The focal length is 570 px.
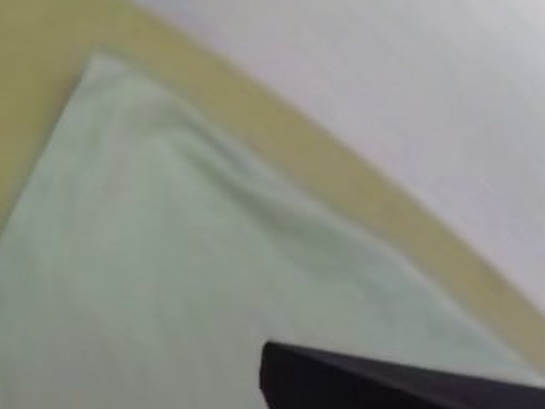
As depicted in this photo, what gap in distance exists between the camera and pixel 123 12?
400 mm

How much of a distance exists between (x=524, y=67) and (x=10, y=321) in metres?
0.493

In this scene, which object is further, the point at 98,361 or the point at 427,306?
the point at 427,306

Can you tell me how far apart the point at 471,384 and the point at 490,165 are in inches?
22.67

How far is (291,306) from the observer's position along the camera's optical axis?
1.234ft

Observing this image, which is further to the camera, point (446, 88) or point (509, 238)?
point (509, 238)

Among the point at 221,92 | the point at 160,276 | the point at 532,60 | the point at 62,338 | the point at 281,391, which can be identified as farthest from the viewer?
the point at 532,60

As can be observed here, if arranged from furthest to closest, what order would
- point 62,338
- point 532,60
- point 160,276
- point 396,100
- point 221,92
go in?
point 396,100 → point 532,60 → point 221,92 → point 160,276 → point 62,338

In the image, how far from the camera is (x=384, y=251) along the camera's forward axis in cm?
45.5

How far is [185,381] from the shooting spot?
0.309 m

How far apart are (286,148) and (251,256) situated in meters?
0.102

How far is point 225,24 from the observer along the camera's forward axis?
0.548m

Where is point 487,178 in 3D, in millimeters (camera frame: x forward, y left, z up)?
(619, -247, 28)

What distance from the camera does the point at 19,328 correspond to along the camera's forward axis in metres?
0.265

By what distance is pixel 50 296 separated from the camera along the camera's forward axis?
28.2 centimetres

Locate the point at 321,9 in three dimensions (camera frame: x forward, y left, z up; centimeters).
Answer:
(51.6, -5.3, 17.9)

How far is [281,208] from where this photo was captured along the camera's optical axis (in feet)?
1.332

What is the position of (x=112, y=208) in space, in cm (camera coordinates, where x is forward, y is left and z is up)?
(32.6, 9.3, -0.2)

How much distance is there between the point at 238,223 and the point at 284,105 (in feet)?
0.411

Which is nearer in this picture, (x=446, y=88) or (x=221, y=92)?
(x=221, y=92)

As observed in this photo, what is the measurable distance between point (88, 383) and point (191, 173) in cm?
15.4

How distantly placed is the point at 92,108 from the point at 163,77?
0.067 m

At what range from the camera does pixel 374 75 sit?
1.833ft
